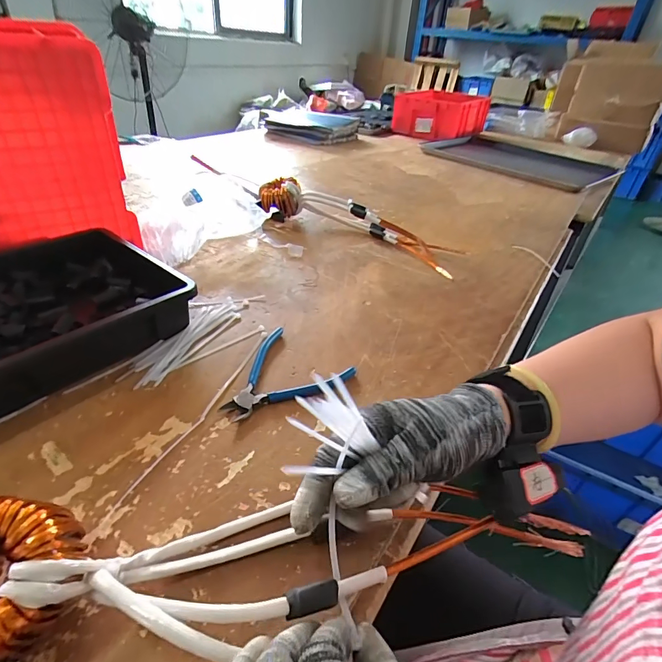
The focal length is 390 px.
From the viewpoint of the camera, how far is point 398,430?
24.9 cm

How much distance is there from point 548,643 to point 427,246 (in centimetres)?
58.1

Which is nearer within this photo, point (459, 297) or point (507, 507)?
point (507, 507)

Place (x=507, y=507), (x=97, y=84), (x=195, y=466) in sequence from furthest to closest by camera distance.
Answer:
(x=97, y=84), (x=195, y=466), (x=507, y=507)

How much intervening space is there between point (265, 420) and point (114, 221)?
40.9 centimetres

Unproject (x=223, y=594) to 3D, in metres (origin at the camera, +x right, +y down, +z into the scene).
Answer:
(-0.075, 0.183, 0.272)

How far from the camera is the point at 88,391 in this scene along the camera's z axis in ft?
1.340

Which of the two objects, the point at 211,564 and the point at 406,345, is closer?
the point at 211,564

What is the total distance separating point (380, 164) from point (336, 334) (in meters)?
0.910

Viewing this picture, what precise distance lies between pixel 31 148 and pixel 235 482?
48.5 centimetres

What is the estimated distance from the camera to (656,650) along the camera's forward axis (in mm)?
156

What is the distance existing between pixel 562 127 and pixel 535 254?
1.413m

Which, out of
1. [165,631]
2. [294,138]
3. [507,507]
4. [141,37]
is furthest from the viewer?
[141,37]

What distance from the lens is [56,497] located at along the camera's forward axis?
1.039ft

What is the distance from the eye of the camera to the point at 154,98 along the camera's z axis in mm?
2048

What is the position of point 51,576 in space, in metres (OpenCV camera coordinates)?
(-0.154, 0.135, 0.216)

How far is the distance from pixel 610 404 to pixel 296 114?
1.416 metres

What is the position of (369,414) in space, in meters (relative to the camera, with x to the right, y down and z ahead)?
(0.025, 0.055, 0.256)

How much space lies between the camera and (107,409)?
1.277 ft

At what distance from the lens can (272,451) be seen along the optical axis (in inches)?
14.41

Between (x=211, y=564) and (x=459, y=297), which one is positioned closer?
(x=211, y=564)

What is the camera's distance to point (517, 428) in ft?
0.891

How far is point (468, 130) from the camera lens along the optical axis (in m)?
1.525
